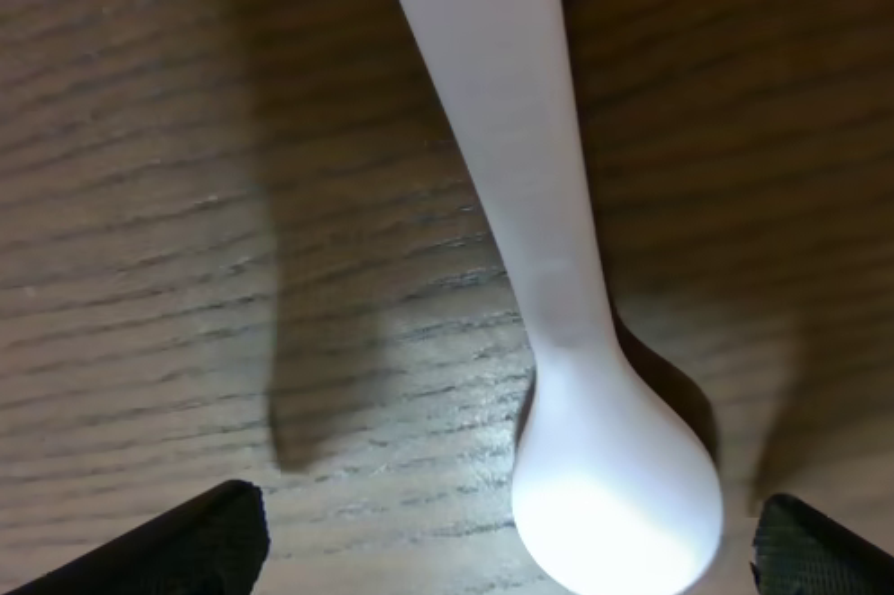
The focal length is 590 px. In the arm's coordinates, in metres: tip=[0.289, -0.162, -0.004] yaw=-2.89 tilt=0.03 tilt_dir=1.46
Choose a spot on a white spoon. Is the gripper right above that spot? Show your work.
White spoon: pixel (616, 497)
Going straight down, the gripper lands at: (504, 511)
Error right in the picture ≈ 0.018 m
Error up in the picture ≈ 0.008 m
Picture right, in the arm's axes = (cos(yaw), sin(yaw)) = (cos(-2.89), sin(-2.89)) = (-0.969, -0.249)
Picture up, in the arm's axes = (-sin(yaw), cos(yaw)) = (0.249, -0.969)
Move = error right × picture right + error up × picture up = 0.018 × (-0.969, -0.249) + 0.008 × (0.249, -0.969) = (-0.015, -0.012) m
Target = tip + move = (0.289, -0.162) + (-0.015, -0.012) = (0.274, -0.174) m
Distance to move = √((-0.015)² + (-0.012)²) = 0.019 m
Lined up (within 0.02 m)? 0.019 < 0.02, so yes
